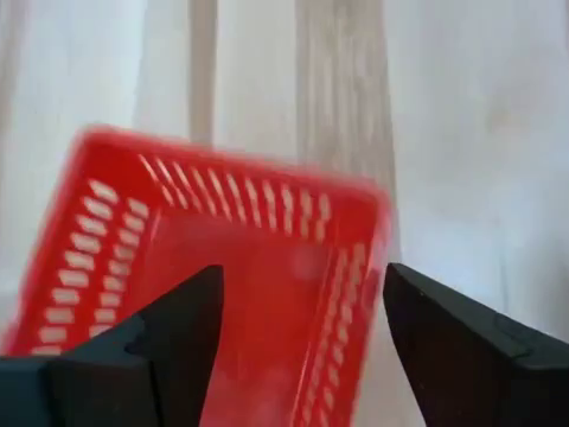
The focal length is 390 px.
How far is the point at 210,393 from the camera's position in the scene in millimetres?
159

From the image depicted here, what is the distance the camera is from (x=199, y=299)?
81 millimetres

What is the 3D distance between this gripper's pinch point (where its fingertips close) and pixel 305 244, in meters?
0.062

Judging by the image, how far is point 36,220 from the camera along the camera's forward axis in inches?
7.22

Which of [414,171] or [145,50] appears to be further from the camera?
[145,50]

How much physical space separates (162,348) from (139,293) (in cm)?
12.0

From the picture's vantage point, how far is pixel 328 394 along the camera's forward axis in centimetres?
15.5

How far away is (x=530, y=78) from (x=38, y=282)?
0.221m

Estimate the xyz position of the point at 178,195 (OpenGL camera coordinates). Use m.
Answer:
(-0.046, 0.008, -0.164)

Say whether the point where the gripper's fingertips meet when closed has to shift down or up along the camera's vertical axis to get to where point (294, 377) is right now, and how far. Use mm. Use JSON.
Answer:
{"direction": "down", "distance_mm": 49}

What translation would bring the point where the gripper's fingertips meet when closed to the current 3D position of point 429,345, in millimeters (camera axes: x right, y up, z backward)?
(26, -8, 28)

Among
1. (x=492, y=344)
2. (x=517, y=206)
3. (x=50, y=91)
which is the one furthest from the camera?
(x=50, y=91)

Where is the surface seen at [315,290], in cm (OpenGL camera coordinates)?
(1.3, -3.3, -16.6)

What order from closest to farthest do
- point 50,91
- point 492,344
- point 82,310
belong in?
point 492,344
point 82,310
point 50,91

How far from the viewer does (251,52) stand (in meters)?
0.195

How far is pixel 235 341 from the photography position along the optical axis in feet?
0.536

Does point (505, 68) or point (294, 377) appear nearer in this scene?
point (294, 377)

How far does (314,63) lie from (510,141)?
0.097 metres

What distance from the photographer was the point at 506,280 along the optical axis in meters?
0.163

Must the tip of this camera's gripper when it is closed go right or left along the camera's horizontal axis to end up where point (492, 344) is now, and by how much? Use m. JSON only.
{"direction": "right", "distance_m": 0.029}

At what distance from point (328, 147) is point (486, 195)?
0.072 m

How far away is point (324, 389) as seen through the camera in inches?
6.14

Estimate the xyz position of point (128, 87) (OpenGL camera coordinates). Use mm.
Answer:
(-82, 66, -196)

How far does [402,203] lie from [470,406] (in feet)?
0.371

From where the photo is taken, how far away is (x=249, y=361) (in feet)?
0.529

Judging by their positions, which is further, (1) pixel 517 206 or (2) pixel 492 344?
(1) pixel 517 206

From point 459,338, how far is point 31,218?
7.69 inches
